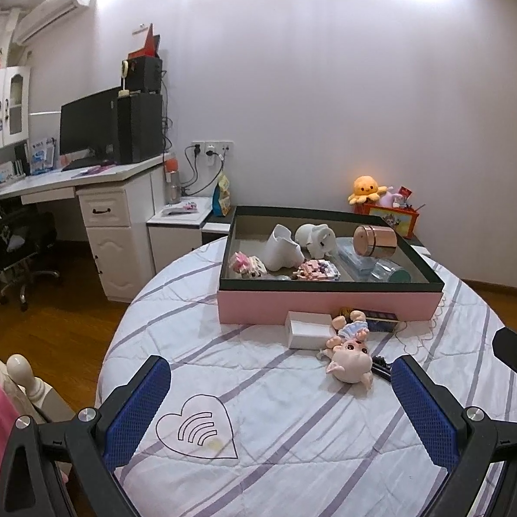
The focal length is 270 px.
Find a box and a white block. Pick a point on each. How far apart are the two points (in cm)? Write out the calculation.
Box: pixel (245, 301), depth ≈ 28.3 cm
White block: pixel (310, 330), depth ≈ 27.2 cm
Difference across the image ≈ 7.4 cm
Depth difference = 28.3 - 27.2 = 1.1 cm
Total distance = √(difference across the image² + depth difference²) = √(7.4² + 1.1²) = 7.5 cm
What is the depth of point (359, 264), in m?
0.38
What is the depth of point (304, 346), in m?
0.27
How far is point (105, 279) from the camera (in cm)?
125.2
